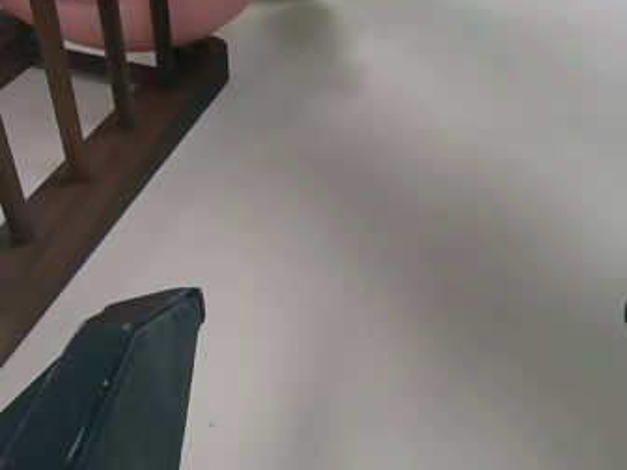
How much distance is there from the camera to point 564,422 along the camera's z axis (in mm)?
214

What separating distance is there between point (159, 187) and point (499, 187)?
136 millimetres

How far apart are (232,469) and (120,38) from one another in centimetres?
15.6

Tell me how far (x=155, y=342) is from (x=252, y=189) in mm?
210

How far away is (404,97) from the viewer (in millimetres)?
345

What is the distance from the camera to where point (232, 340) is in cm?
23.5

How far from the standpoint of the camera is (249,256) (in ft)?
0.865

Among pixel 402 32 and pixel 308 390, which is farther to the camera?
pixel 402 32

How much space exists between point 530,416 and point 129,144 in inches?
6.81

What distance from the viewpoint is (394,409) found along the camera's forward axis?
217 millimetres

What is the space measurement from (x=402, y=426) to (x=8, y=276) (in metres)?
0.126

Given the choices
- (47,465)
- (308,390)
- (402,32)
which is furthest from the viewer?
(402,32)

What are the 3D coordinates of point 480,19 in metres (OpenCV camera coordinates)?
(0.094, -0.121, 0.410)

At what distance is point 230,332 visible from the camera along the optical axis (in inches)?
9.32

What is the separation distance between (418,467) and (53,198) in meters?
0.150

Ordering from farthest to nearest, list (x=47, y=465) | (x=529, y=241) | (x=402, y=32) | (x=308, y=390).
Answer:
(x=402, y=32), (x=529, y=241), (x=308, y=390), (x=47, y=465)

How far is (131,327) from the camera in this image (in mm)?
79

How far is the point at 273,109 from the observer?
334 mm

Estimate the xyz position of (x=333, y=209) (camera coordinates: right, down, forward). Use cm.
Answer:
(0.8, -1.0, 28.3)

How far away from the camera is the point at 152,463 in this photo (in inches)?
3.09

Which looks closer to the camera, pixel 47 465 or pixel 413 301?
pixel 47 465

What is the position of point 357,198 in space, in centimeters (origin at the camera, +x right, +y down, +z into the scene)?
(1.8, -1.4, 29.0)

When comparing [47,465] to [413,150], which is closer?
[47,465]
